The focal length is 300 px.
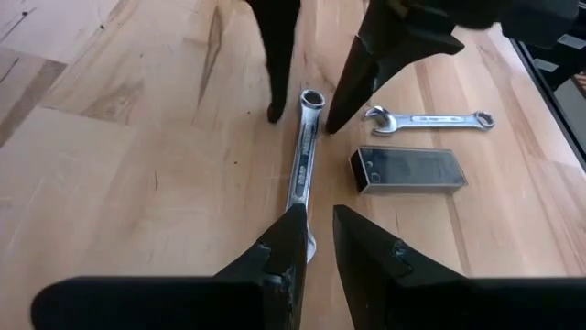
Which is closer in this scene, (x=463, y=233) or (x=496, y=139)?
(x=463, y=233)

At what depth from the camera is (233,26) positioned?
214 millimetres

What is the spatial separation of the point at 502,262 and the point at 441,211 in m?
0.042

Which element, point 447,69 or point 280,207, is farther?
point 447,69

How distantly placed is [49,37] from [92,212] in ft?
0.373

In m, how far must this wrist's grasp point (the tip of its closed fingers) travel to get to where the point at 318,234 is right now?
0.038

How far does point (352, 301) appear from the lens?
0.275 feet

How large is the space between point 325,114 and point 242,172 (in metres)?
0.071

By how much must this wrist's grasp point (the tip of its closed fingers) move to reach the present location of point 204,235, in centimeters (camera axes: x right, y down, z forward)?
(-5.0, 1.0, 2.1)

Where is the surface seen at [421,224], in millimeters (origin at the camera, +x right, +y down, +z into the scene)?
(70, 31, 164)

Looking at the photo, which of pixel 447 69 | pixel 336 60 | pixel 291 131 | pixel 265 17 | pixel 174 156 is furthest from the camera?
pixel 447 69

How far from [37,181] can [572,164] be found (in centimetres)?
34.7

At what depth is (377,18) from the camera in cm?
14.8

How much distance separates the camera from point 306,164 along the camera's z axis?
6.34 inches

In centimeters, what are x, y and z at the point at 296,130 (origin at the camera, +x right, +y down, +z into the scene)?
(0.1, -2.2, 17.7)

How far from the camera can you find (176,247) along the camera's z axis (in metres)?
0.124

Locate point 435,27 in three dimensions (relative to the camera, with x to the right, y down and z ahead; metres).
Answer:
(0.062, -0.062, 0.130)

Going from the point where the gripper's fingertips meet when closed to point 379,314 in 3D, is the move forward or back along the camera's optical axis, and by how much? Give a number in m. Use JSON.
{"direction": "back", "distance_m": 0.044}

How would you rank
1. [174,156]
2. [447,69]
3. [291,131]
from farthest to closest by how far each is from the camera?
1. [447,69]
2. [291,131]
3. [174,156]

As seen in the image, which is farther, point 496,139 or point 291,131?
point 496,139

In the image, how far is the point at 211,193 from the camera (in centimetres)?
14.1

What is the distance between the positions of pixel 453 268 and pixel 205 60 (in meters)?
0.188

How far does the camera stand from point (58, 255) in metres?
0.111

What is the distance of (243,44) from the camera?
205mm

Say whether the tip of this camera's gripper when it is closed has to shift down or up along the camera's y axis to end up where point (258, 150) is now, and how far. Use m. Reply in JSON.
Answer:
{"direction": "up", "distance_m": 0.029}

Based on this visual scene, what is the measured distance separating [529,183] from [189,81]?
239 mm

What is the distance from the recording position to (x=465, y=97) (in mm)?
245
